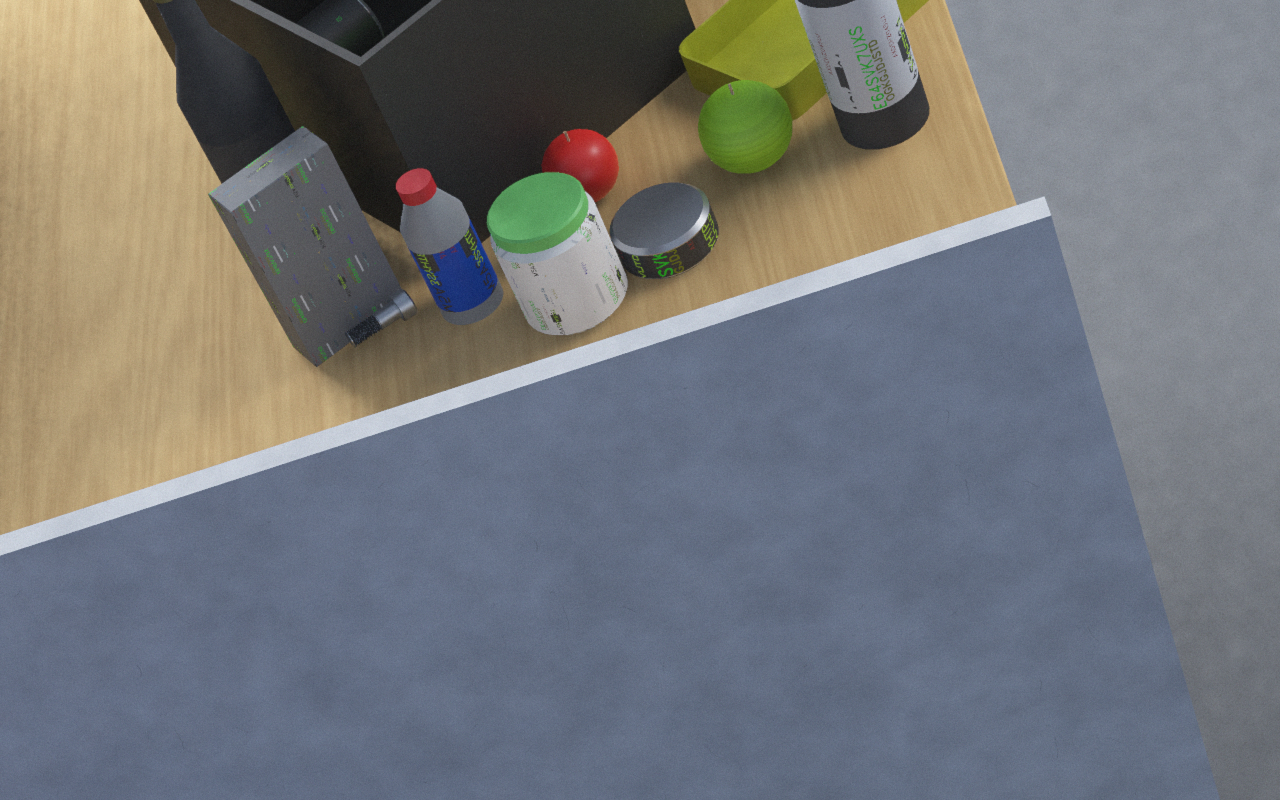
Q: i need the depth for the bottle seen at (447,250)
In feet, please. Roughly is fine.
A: ~7 ft.
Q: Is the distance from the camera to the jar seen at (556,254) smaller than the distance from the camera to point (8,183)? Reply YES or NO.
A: YES.
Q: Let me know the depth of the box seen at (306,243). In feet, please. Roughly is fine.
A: ~7 ft.
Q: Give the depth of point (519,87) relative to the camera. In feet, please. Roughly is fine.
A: ~8 ft.
